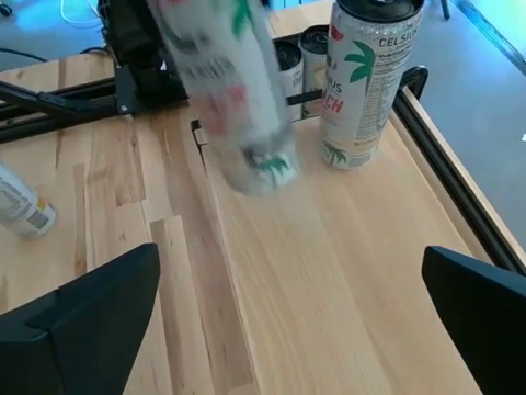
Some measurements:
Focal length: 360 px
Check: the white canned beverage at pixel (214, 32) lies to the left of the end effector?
yes
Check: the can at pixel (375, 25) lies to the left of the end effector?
no
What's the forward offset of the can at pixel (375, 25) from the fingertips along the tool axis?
13.9 cm
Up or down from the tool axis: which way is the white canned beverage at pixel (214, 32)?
up
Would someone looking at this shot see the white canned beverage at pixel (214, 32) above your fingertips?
yes
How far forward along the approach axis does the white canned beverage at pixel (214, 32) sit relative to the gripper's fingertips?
9.5 cm
